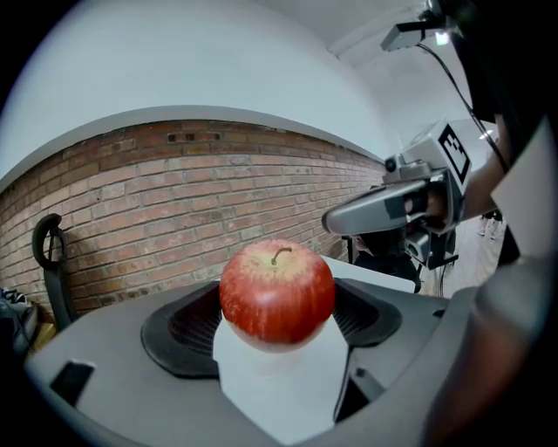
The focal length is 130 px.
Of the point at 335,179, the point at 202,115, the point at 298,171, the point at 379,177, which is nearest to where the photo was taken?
the point at 202,115

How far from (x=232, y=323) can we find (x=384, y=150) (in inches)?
100.15

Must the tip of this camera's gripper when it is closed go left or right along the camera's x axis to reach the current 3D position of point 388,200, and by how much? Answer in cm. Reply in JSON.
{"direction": "right", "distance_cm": 8.9}

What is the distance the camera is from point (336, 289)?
74 millimetres

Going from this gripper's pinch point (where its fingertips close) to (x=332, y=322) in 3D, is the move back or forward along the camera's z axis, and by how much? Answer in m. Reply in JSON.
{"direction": "forward", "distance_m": 0.151}

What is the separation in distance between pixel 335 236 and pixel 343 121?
0.921 m

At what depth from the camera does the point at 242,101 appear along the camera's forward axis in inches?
15.60

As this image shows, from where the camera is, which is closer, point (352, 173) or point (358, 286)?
point (358, 286)

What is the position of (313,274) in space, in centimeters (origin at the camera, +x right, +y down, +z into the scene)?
(1.9, 2.8, 6.7)

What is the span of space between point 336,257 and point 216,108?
1.244 metres

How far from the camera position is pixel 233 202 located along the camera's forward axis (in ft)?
1.807

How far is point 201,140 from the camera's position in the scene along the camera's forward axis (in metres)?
0.449

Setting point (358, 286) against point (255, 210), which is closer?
point (358, 286)

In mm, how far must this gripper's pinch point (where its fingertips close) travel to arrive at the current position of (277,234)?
581

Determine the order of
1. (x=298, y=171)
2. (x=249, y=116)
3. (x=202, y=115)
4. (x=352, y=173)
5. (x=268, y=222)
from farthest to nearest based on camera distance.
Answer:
(x=352, y=173) → (x=298, y=171) → (x=268, y=222) → (x=249, y=116) → (x=202, y=115)

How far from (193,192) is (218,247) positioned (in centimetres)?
24.7

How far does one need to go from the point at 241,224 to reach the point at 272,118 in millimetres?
505

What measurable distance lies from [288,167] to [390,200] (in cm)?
67.6

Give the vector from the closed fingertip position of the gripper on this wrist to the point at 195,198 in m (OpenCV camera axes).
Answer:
(-0.334, -0.145, 0.354)

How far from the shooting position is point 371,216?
4.11 inches

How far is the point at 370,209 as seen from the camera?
0.340 feet

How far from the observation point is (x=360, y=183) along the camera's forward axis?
1.279 meters

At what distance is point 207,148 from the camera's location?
46.9cm

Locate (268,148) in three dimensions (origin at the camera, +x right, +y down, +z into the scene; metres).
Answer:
(-0.050, -0.379, 0.629)

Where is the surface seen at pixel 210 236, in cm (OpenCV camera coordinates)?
(-28.0, 5.8, 50.5)

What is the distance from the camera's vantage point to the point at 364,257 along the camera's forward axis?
40.93 inches

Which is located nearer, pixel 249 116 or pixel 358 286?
pixel 358 286
